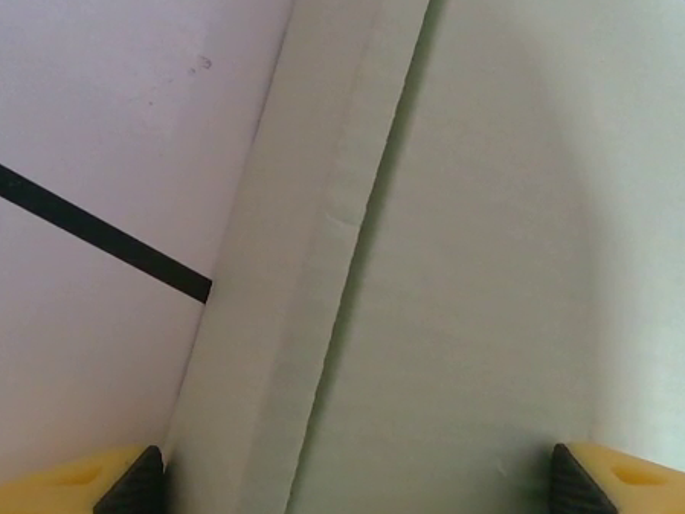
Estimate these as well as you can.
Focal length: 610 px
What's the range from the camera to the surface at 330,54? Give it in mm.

approx. 79 mm

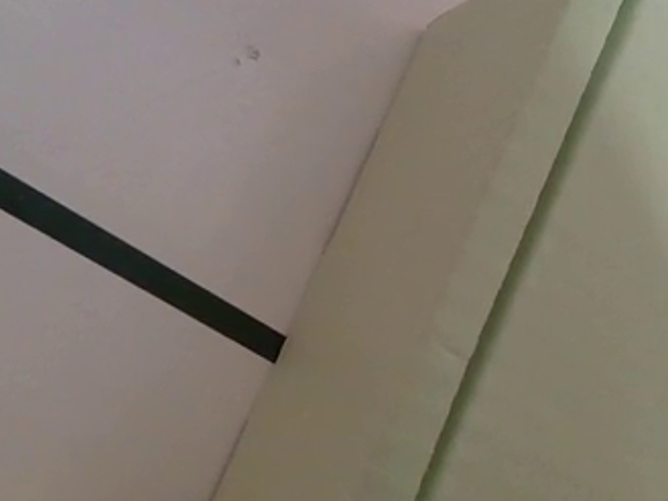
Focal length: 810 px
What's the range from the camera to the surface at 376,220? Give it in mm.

approx. 99 mm

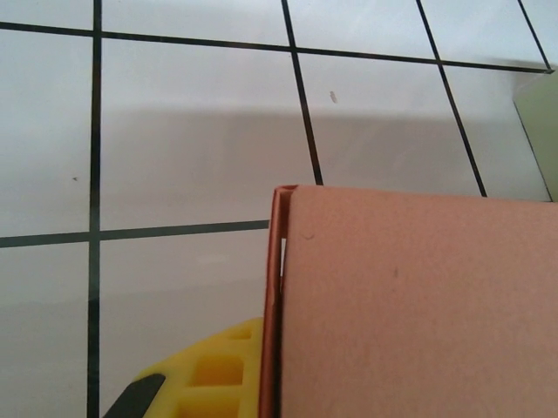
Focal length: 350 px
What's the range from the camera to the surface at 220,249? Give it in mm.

approx. 146 mm

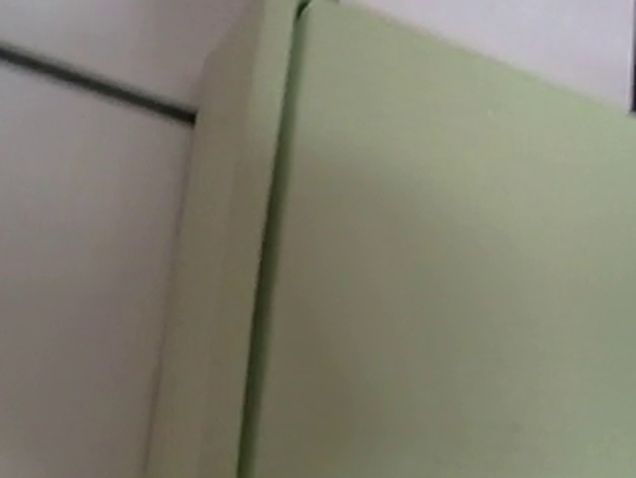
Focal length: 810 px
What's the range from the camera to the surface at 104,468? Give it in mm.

approx. 145 mm

